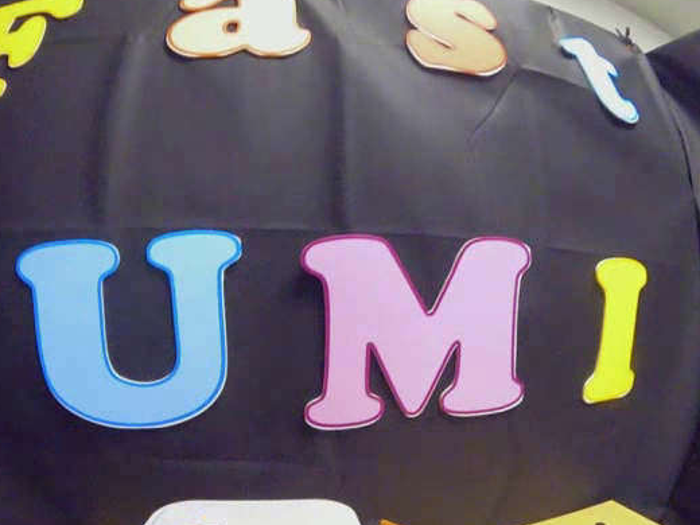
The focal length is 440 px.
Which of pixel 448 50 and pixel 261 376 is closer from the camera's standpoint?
pixel 261 376

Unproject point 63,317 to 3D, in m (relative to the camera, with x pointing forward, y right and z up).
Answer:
(0.512, -0.406, -0.076)

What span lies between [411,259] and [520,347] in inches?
9.73

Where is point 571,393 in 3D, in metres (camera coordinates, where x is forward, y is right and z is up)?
(0.669, 0.408, -0.247)

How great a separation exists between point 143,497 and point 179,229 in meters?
0.487

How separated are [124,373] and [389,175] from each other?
1.668 ft

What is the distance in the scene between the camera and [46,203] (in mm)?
521

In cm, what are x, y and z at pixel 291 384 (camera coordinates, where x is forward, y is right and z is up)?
(58.2, -8.2, -19.6)

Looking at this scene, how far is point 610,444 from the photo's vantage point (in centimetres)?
69.0

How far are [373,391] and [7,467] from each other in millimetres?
657

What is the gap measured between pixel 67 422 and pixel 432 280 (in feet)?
2.014

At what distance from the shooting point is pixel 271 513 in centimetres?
35.3

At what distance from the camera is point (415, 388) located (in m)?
0.611

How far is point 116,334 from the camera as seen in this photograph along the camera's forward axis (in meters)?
0.534

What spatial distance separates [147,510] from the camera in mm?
530

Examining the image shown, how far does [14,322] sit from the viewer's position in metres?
0.499

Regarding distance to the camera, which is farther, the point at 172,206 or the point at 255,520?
the point at 172,206

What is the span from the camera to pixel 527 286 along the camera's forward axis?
657 millimetres

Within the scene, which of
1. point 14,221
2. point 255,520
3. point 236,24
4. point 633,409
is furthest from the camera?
point 633,409

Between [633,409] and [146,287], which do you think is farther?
[633,409]

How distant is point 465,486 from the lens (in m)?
0.630

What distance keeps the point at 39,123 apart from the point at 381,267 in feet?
1.977

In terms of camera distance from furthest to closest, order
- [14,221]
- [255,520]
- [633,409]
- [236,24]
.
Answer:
[633,409] > [236,24] > [14,221] > [255,520]
